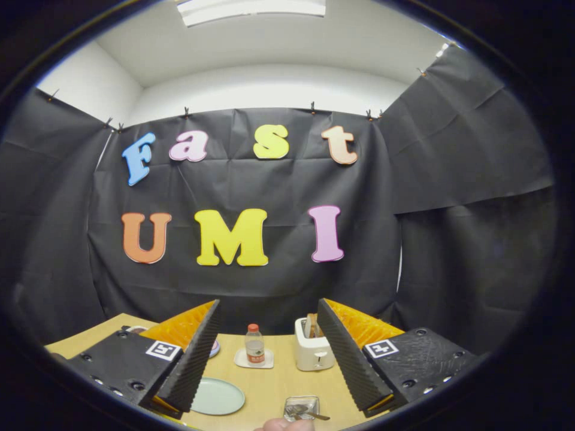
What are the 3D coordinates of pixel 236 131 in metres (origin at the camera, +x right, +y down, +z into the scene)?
(-0.268, -0.535, 0.942)

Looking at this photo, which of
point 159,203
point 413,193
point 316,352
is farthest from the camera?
point 159,203

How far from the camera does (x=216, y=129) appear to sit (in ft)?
3.091

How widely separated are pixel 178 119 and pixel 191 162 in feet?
1.421

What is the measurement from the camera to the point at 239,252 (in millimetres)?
856

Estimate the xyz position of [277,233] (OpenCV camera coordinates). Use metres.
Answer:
(-0.045, 0.096, 0.880)

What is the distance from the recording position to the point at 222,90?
102.8 centimetres

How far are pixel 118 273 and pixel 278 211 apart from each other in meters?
1.022

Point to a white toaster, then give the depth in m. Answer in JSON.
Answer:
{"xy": [312, 348], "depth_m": 0.402}

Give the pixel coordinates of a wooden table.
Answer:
(271, 383)

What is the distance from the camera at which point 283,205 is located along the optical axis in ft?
2.957

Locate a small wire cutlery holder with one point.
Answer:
[301,407]

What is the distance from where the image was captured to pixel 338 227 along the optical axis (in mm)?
882

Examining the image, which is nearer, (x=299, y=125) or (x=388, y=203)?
(x=388, y=203)

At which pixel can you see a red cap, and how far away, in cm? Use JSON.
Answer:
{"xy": [254, 328], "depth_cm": 45.4}

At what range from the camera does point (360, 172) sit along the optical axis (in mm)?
904

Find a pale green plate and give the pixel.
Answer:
(218, 396)

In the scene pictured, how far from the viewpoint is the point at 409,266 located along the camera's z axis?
0.753 metres

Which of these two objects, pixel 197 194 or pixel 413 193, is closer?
pixel 413 193

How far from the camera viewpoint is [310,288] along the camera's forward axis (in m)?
0.848

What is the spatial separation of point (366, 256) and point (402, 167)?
1.762ft

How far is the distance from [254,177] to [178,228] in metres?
0.480
